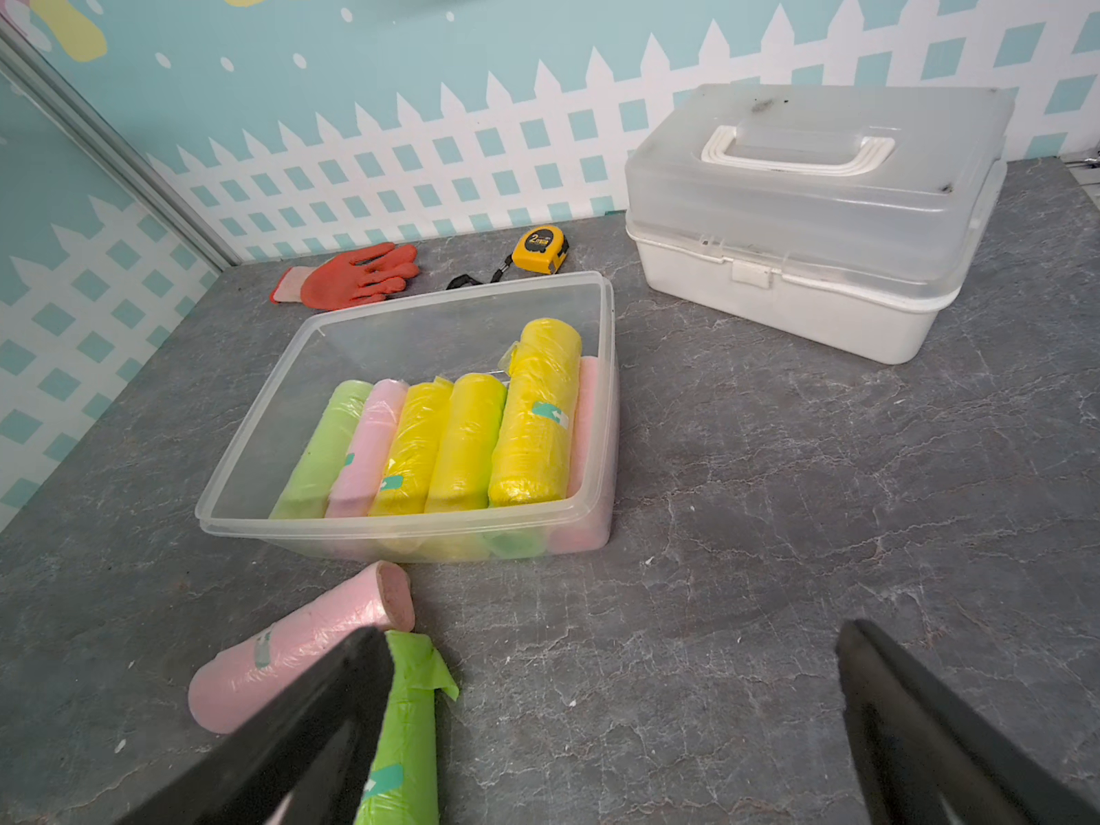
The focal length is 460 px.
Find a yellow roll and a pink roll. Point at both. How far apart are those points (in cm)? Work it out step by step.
Yellow roll: at (529, 459), depth: about 28.8 cm
Pink roll: at (249, 672), depth: about 30.2 cm
Gap in the image plane: about 22.8 cm
Depth gap = 30.2 - 28.8 = 1.4 cm
Straight-line distance = sqrt(gap in the image plane^2 + depth gap^2) = sqrt(22.8^2 + 1.4^2) = 22.8 cm
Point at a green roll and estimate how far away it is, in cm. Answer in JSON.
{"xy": [304, 496], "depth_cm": 37.4}
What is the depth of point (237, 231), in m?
0.745
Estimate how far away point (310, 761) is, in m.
0.076
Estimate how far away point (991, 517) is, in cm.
29.7
